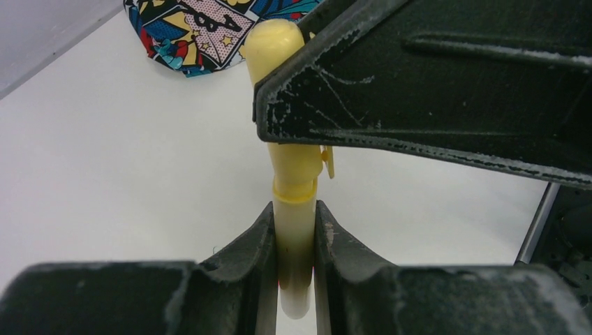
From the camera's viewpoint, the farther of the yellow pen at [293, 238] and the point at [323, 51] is the yellow pen at [293, 238].
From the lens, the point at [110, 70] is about 0.458 m away.
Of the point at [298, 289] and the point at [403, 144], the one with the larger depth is the point at [298, 289].
